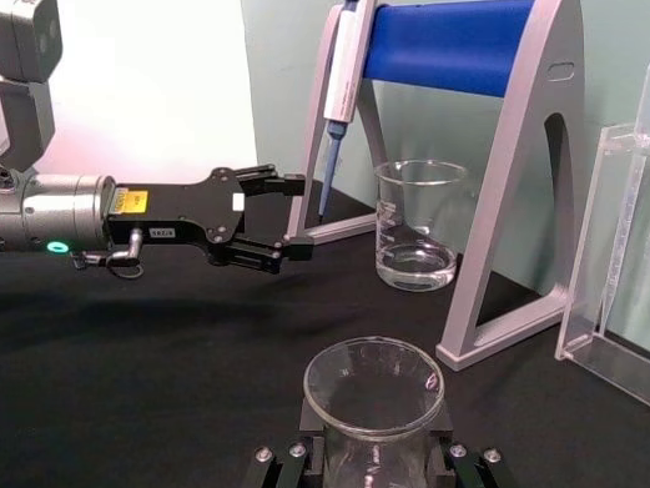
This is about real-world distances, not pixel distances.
- Distance (the point at 147,474, the point at 301,360): 0.142 metres
- greater camera distance (the point at 287,318, the point at 147,474): the point at 287,318
- camera distance difference the point at 301,360 vs the point at 41,117: 0.093 metres
- Euclidean distance the point at 46,327 to the point at 41,117: 0.235 metres
